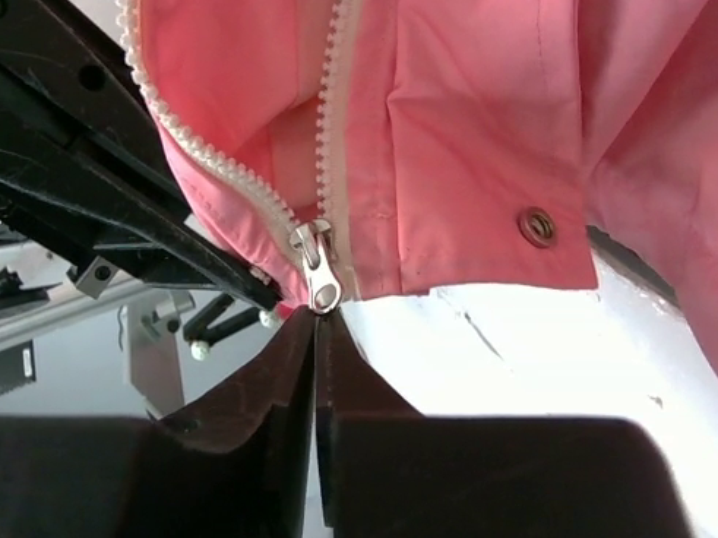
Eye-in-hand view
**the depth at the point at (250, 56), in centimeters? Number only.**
12.9

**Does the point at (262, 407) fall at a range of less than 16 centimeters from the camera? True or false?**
True.

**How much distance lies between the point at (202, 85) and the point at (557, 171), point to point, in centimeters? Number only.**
8.4

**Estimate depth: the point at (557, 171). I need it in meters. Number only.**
0.134

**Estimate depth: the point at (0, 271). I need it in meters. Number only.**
0.451

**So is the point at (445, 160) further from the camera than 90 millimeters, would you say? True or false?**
True.

